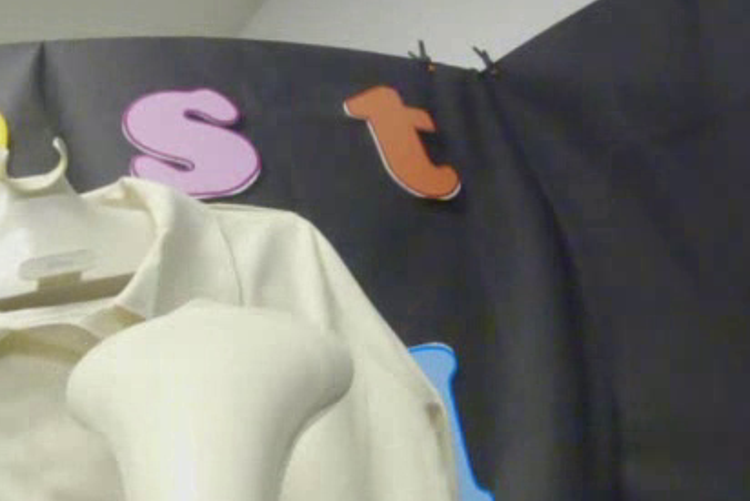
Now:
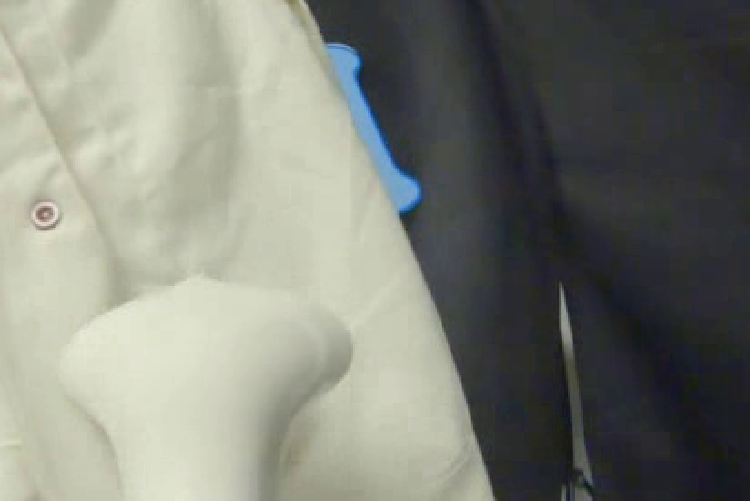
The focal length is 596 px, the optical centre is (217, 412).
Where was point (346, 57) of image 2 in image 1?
[442, 360]
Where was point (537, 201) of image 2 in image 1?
[601, 488]
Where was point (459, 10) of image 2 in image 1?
[551, 286]
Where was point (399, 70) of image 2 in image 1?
[489, 358]
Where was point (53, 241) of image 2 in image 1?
out of view
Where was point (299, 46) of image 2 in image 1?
[441, 481]
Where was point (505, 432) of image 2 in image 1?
out of view
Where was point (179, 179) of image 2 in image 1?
out of view
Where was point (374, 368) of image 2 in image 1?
out of view
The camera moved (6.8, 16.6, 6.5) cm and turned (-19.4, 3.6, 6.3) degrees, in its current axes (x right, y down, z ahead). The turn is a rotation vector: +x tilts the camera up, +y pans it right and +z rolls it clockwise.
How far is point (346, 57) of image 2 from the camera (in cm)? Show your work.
In image 1: (442, 360)
Lens distortion: too large to triangulate
Estimated depth: about 63.8 cm
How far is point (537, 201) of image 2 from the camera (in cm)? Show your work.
In image 1: (601, 488)
Lens distortion: too large to triangulate
Estimated depth: about 77.5 cm
